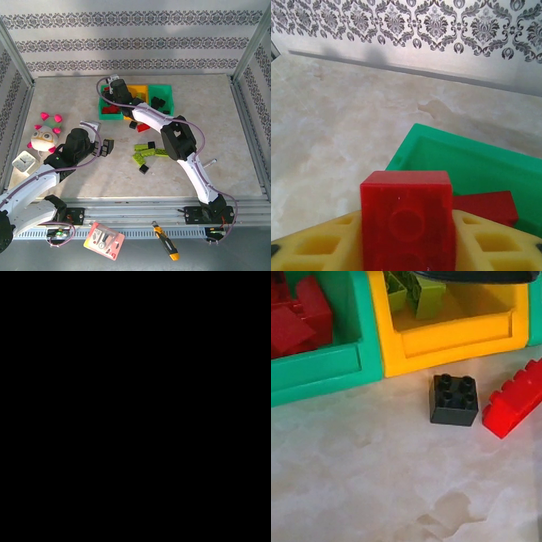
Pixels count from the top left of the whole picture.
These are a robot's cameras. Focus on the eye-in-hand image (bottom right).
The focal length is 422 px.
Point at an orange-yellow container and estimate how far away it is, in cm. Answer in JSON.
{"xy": [458, 337], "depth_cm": 30.6}
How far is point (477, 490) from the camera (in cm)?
28.8
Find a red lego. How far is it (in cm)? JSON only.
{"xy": [522, 398], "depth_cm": 29.4}
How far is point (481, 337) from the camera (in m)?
0.31
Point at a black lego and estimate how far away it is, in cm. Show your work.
Position in the image: (452, 399)
Edges: (429, 400), (477, 400)
Apparent size = 477 - 429 = 48 px
Actual size ≈ 3.4 cm
Depth = focal length × actual size / apparent size = 422 × 3.4 / 48 = 29.9 cm
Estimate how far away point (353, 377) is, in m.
0.28
